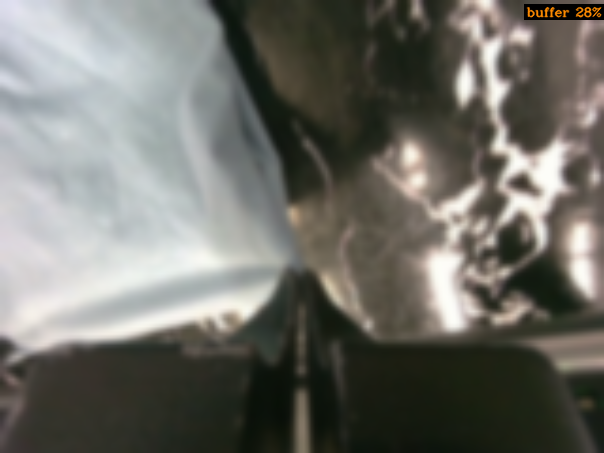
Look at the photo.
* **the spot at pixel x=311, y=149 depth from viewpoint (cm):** 16.8
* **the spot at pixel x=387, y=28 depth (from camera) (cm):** 13.6
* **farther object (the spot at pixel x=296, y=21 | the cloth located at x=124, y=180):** cloth located at x=124, y=180
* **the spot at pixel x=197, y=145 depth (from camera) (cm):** 15.0
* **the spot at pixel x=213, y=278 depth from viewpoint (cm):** 16.8
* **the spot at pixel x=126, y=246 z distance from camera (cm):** 18.3
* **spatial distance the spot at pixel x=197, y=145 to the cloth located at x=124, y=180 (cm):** 4.7
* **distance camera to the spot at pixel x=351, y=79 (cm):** 14.8
